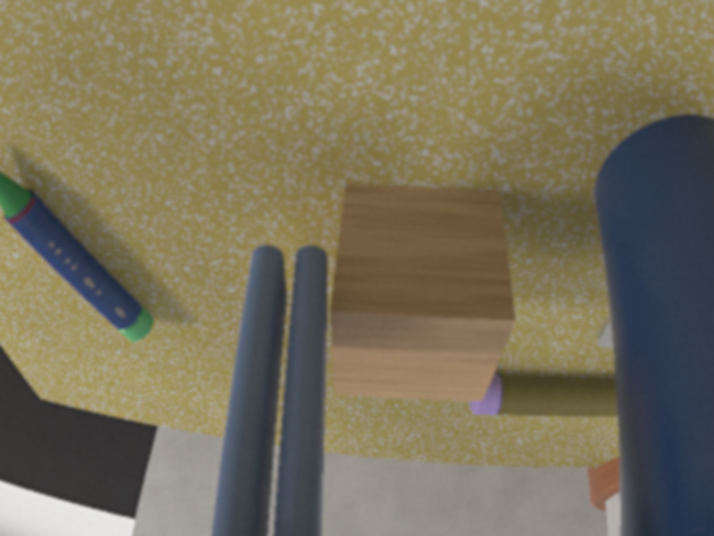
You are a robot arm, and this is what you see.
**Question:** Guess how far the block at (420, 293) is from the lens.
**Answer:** 138 millimetres

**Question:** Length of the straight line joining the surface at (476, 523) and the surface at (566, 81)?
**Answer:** 616 millimetres

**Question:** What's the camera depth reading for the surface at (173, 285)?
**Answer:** 209 millimetres

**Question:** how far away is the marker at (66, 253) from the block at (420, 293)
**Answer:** 124 millimetres

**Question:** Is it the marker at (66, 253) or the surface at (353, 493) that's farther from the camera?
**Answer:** the surface at (353, 493)

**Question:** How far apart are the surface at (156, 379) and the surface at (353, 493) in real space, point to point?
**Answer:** 429 millimetres

